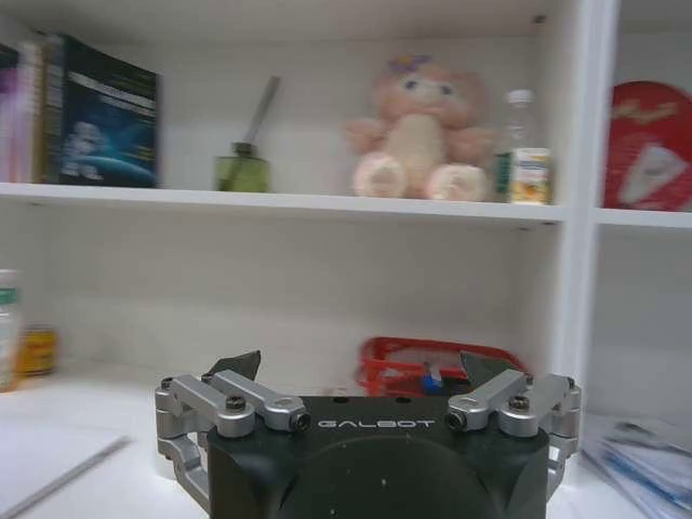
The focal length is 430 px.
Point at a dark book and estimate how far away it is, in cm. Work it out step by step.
Position in the image: (102, 108)
Edges: (47, 109), (157, 112)
Size in the image = √((157 − 47)² + (112 − 109)²) = 110 px
Physical size ≈ 19.3 cm
Depth = focal length × physical size / size in the image = 430 × 19.3 / 110 = 75.4 cm
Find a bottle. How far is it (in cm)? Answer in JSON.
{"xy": [522, 162], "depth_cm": 55.6}
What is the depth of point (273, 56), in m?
0.806
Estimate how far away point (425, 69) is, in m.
0.676
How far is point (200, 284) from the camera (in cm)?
85.0
